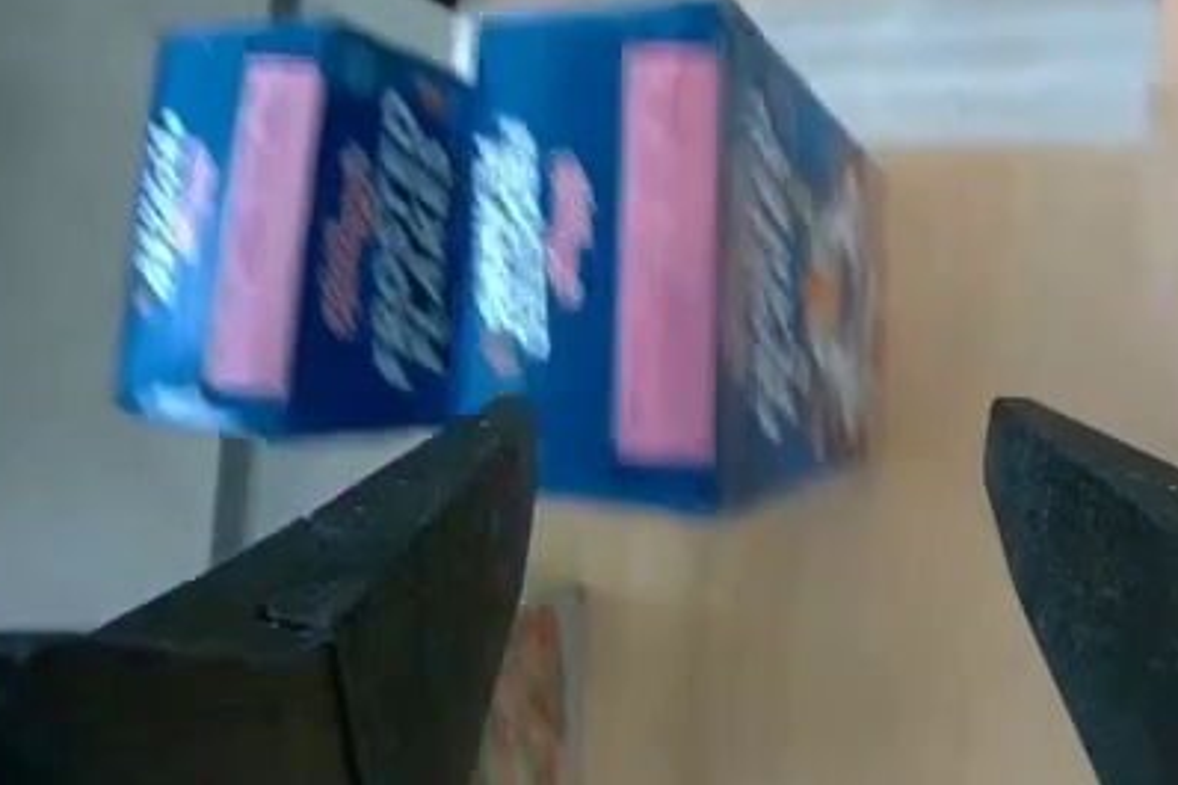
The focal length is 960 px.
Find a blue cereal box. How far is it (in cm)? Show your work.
Pixel: (297, 247)
Opposite edges: (279, 435), (318, 26)
Span in pixels = sqrt((318 - 279)**2 + (435 - 26)**2) = 411 px
Actual span ~ 6.7 cm
Depth = focal length * actual span / span in pixels = 960 * 6.7 / 411 = 15.6 cm
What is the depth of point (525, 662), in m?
0.23
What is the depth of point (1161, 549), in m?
0.07
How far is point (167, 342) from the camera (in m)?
0.16
